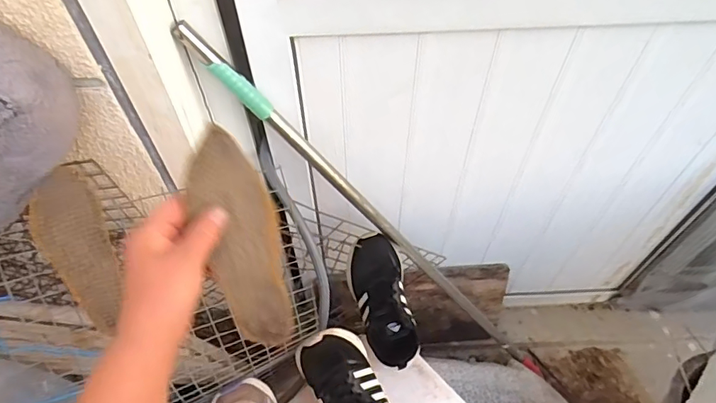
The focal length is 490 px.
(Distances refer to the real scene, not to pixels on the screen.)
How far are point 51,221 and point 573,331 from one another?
4.166 ft

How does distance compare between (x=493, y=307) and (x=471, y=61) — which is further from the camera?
(x=493, y=307)

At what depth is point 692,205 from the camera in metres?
0.964

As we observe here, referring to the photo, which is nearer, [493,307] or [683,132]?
[683,132]

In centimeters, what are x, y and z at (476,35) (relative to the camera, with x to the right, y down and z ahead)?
(14.9, -21.0, 61.9)

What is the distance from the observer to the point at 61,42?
19.40 inches

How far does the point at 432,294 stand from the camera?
1171 mm

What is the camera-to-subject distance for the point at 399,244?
33.65 inches

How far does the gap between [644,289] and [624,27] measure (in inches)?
33.58

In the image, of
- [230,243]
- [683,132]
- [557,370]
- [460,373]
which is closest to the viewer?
[230,243]

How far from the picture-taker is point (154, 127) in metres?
0.599

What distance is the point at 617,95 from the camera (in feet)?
2.386

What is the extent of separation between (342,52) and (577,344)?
1097mm

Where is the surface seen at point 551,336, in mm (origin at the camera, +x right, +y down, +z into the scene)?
(528, 370, 1345)

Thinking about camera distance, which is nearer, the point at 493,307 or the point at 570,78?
the point at 570,78

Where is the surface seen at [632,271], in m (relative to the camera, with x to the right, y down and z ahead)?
(0.666, 0.170, 1.193)

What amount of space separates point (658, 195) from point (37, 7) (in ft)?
3.294

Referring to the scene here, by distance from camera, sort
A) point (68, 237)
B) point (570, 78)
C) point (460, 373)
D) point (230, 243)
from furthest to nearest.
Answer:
point (460, 373), point (570, 78), point (68, 237), point (230, 243)

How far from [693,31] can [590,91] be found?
138 millimetres

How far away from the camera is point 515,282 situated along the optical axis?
46.89 inches

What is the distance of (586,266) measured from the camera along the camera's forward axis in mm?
1179

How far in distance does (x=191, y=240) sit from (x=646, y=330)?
1320mm

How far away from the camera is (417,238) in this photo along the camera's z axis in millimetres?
1011
